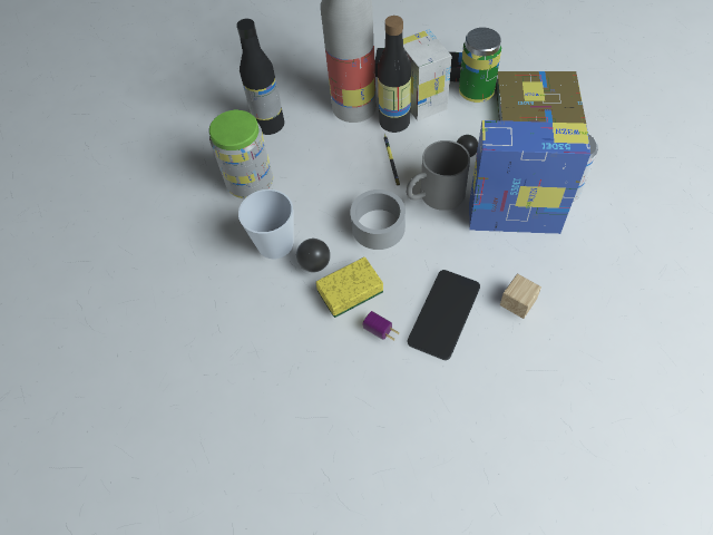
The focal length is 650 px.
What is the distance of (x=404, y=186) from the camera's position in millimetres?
1178

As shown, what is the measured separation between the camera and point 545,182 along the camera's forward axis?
0.992m

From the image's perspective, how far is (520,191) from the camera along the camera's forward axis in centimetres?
101.6

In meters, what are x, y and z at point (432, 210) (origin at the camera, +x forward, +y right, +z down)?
(1.147, 0.136, -0.102)

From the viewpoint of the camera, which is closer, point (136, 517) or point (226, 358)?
point (136, 517)

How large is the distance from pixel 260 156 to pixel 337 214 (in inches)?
6.54

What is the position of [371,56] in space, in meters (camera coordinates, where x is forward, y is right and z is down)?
(1.157, 0.027, -0.378)

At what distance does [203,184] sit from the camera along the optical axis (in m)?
1.205

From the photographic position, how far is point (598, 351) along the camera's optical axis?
0.990 m

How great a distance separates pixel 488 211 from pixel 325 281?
293mm

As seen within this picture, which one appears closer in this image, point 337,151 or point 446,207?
point 446,207

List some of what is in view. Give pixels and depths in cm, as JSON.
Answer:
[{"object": "box", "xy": [527, 175], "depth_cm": 98.3}, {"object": "jar", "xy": [241, 153], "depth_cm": 107.5}, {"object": "bottle", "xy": [259, 80], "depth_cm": 114.6}, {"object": "cup", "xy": [266, 219], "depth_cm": 111.6}]

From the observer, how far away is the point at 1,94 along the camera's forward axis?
1358 millimetres

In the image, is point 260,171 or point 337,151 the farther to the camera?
point 337,151

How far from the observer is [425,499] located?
0.892 meters

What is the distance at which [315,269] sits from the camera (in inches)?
41.79

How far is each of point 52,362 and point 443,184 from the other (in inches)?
27.08

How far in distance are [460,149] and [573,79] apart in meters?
0.330
